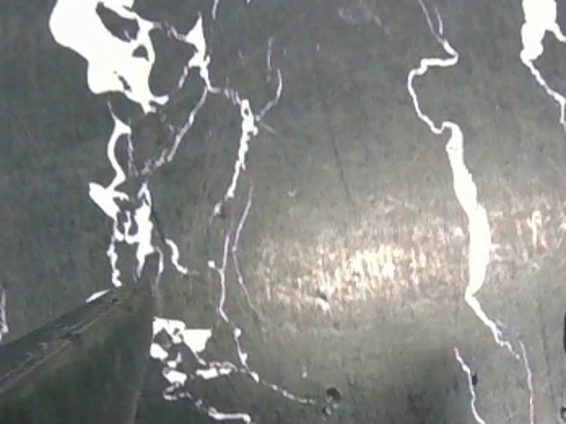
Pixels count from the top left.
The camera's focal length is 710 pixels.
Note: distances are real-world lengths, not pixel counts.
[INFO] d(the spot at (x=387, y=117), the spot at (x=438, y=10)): 1.5 inches
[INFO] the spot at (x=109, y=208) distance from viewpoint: 7.4 inches
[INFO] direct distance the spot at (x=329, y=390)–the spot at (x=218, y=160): 2.7 inches
